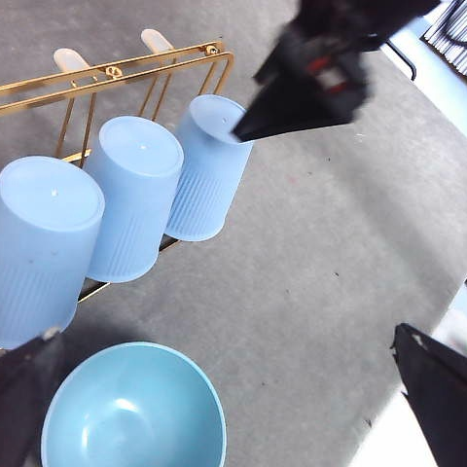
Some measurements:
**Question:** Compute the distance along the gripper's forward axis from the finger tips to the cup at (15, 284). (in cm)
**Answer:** Around 12.3 centimeters.

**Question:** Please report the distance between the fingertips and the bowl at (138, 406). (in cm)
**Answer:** Around 24.9 centimeters.

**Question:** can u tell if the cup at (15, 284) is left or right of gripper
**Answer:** Left.

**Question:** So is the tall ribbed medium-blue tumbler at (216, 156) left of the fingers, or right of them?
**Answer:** Left.

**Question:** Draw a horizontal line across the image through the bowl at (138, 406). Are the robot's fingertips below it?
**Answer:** No.

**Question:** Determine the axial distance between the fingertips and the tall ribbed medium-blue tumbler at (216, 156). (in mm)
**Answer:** Around 234 millimeters.

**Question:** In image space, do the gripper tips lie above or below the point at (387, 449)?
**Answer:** Above.

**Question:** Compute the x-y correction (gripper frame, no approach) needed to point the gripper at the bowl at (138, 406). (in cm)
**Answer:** 7.0 centimeters left, 17.1 centimeters down.

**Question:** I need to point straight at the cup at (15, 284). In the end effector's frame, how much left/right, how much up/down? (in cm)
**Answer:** 12.3 centimeters left, 4.5 centimeters down.

